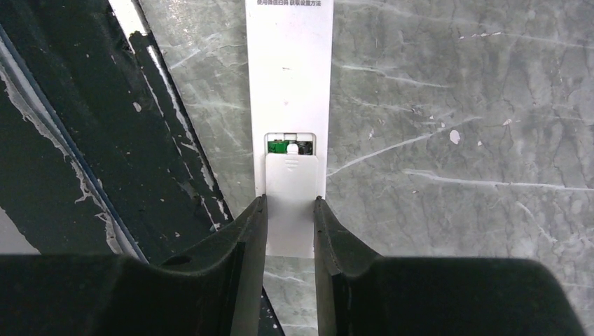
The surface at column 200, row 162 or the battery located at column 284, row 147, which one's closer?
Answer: the battery located at column 284, row 147
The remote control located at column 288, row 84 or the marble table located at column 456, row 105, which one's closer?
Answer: the remote control
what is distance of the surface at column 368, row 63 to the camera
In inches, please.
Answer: 5.8 in
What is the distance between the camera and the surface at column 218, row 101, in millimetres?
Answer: 153 mm
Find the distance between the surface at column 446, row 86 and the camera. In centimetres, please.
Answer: 15.4 cm
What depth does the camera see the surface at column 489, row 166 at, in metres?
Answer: 0.173 m
